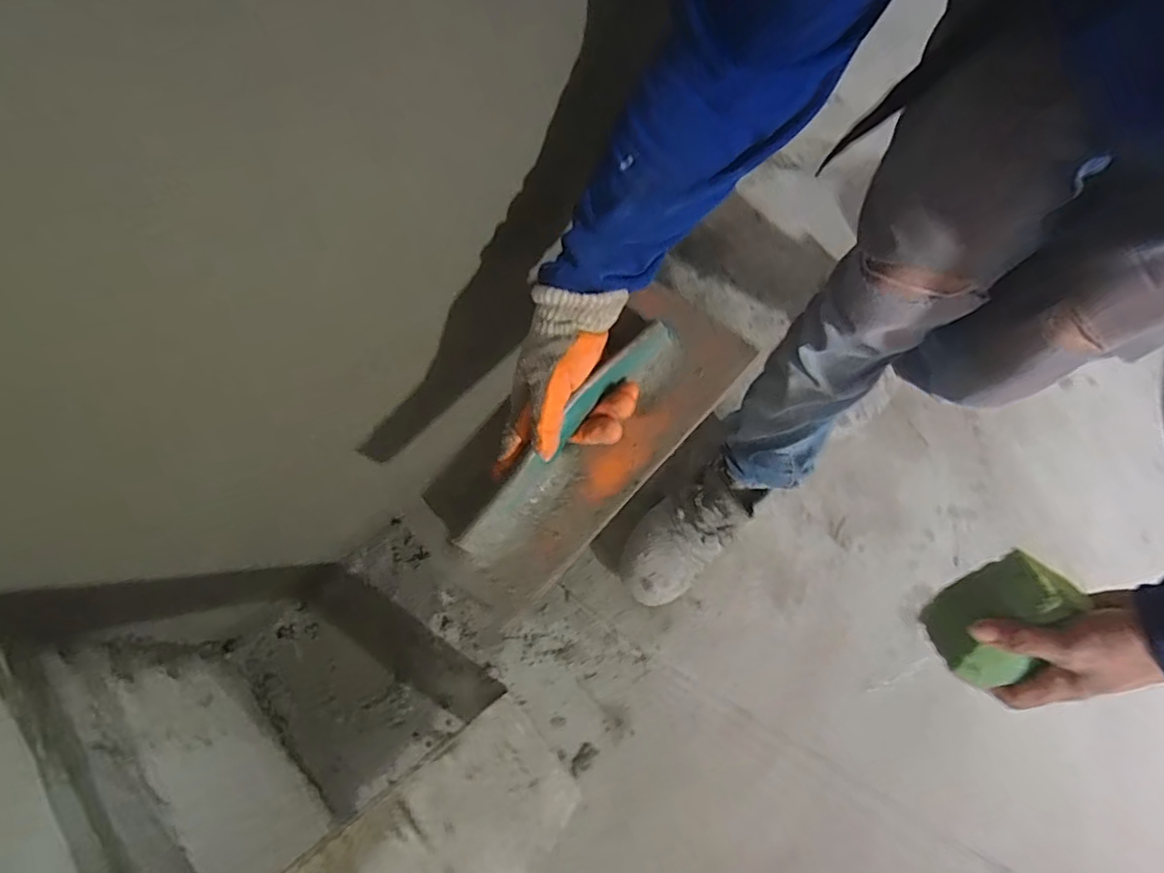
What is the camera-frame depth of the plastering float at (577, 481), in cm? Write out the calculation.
Opposite edges: (699, 308), (453, 576)
True span across the line of sight ≈ 32.4 cm
Span in the image = sqrt((699 - 453)^2 + (576 - 308)^2) = 364 px
Focal length ≈ 580 px
Distance from the camera = focal length * true span / span in the image = 580 * 32.4 / 364 = 51.6 cm
